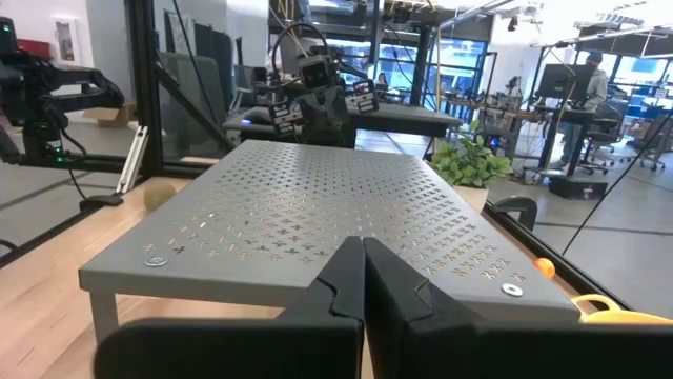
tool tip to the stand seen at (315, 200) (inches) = 6.0
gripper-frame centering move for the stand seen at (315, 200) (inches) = 1.0 left and 1.6 down
